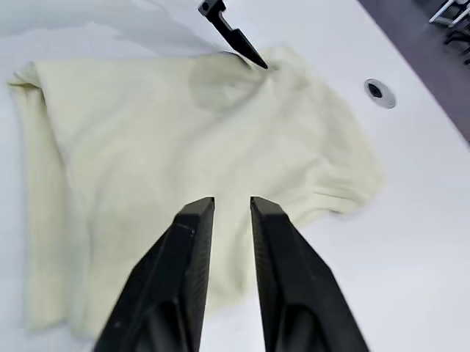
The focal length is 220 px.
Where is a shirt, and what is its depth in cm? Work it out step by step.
Position in the image: (147, 162)
Edge pixels: (26, 202), (381, 176)
Size in pixels = √((381 − 26)² + (202 − 176)²) = 356 px
Physical size ≈ 35.8 cm
Depth = focal length × physical size ÷ size in pixels = 220 × 35.8 ÷ 356 = 22.1 cm
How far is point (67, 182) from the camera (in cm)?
18.1
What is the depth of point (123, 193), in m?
0.19
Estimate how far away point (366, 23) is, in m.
0.44
